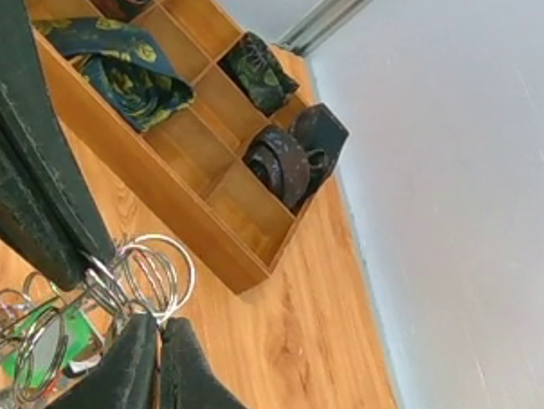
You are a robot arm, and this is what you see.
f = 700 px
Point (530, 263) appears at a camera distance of 73cm.
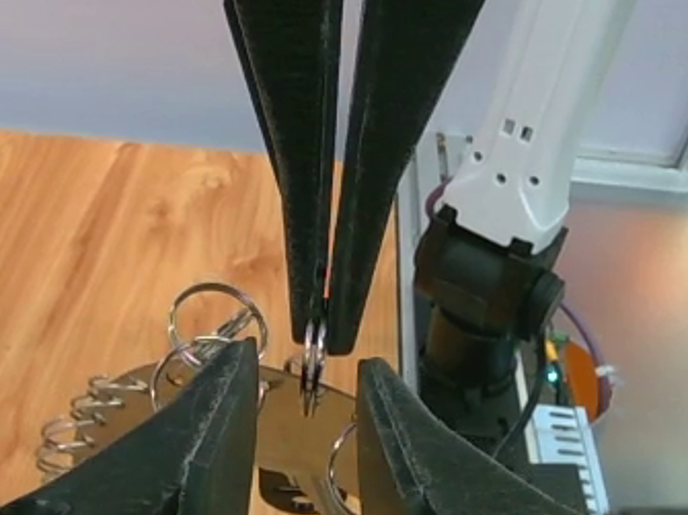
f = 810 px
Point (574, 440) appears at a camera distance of 55cm.
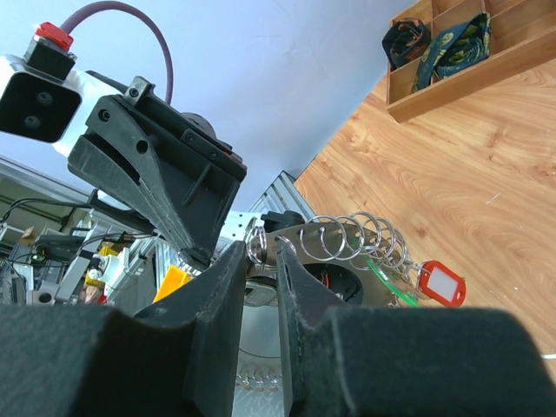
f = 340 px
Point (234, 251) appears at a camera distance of 13cm.
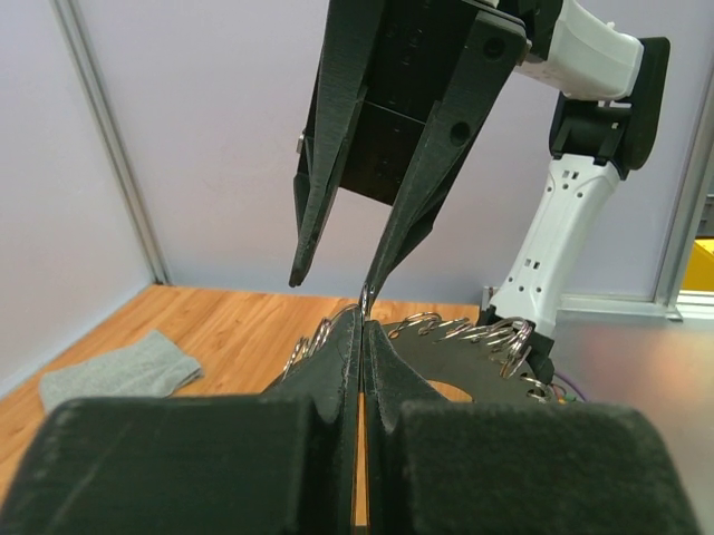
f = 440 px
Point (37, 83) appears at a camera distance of 73cm.
